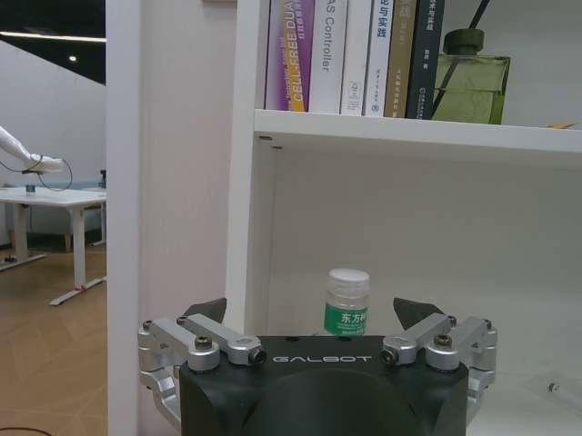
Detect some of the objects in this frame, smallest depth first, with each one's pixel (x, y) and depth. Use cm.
- book: [429, 13]; 32.5 cm
- book: [402, 36]; 32.9 cm
- clear bottle with white cap: [346, 314]; 32.9 cm
- book: [359, 26]; 33.0 cm
- book: [386, 44]; 33.0 cm
- book: [330, 15]; 33.4 cm
- book: [290, 41]; 33.9 cm
- green glass diffuser bottle: [470, 87]; 39.2 cm
- clear plastic object: [554, 387]; 52.2 cm
- white table: [75, 202]; 243.7 cm

